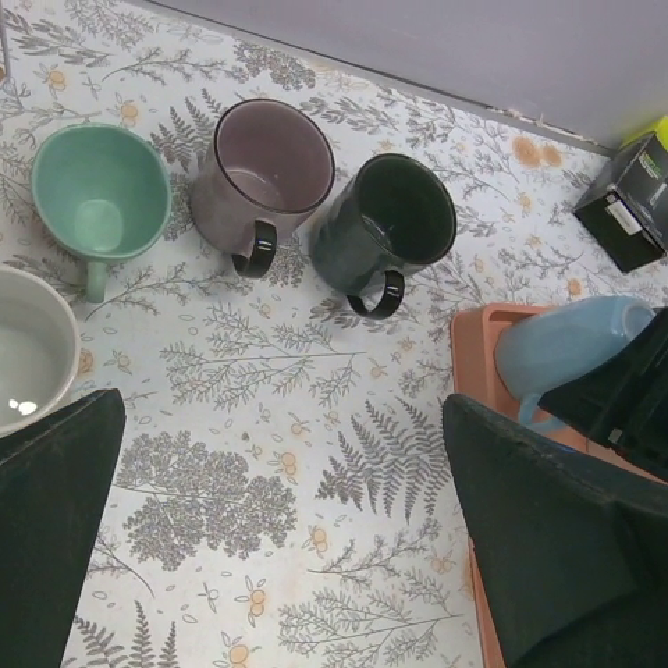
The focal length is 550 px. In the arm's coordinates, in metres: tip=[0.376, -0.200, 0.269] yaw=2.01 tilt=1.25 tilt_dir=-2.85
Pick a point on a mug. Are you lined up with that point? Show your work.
Mug: pixel (267, 167)
Spot straight below the gripper: (131, 480)
Gap right in the picture ≈ 0.076 m
Gap up in the picture ≈ 0.245 m
Picture right, in the arm's axes = (cos(yaw), sin(yaw)) = (cos(2.01), sin(2.01)) = (-0.425, 0.905)
Picture up, in the arm's axes = (-sin(yaw), cos(yaw)) = (-0.905, -0.425)
Move = gap right × picture right + gap up × picture up = 0.076 × (-0.425, 0.905) + 0.245 × (-0.905, -0.425) = (-0.254, -0.035) m
Target = tip + move = (0.376, -0.200) + (-0.254, -0.035) = (0.122, -0.235) m
Length of the move = √((-0.254)² + (-0.035)²) = 0.256 m
Lined up (within 0.02 m)? 0.256 ≥ 0.02, so no
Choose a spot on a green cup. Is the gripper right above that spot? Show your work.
Green cup: pixel (100, 187)
Spot straight below the gripper: (131, 480)
Gap right in the picture ≈ -0.046 m
Gap up in the picture ≈ 0.201 m
Picture right, in the arm's axes = (cos(yaw), sin(yaw)) = (cos(2.01), sin(2.01)) = (-0.425, 0.905)
Picture up, in the arm's axes = (-sin(yaw), cos(yaw)) = (-0.905, -0.425)
Move = gap right × picture right + gap up × picture up = -0.046 × (-0.425, 0.905) + 0.201 × (-0.905, -0.425) = (-0.162, -0.127) m
Target = tip + move = (0.376, -0.200) + (-0.162, -0.127) = (0.214, -0.327) m
Length of the move = √((-0.162)² + (-0.127)²) = 0.206 m
Lined up (within 0.02 m)? 0.206 ≥ 0.02, so no
